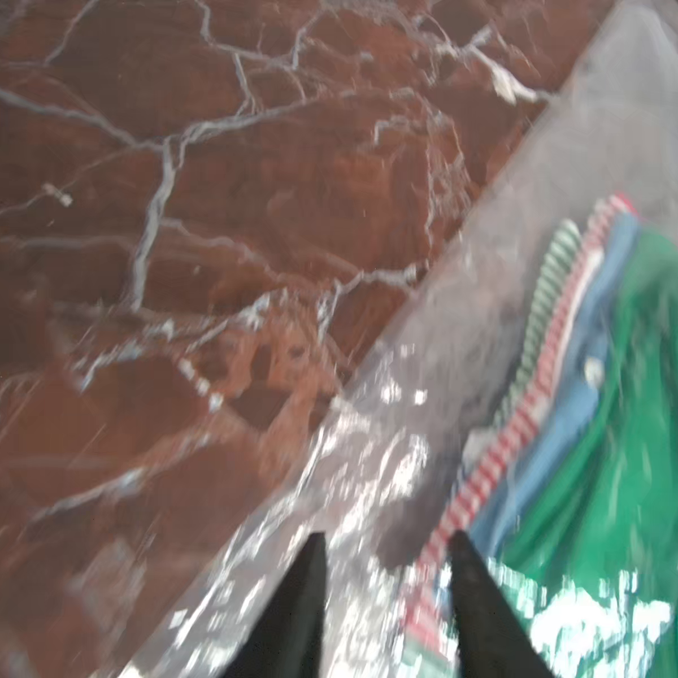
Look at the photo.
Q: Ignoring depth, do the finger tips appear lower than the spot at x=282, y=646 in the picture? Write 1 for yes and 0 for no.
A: 0
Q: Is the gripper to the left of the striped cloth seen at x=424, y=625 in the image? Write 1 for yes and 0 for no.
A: 1
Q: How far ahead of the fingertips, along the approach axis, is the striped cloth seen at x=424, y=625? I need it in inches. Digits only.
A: 1.9
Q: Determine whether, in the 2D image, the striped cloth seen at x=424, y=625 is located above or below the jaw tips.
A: below
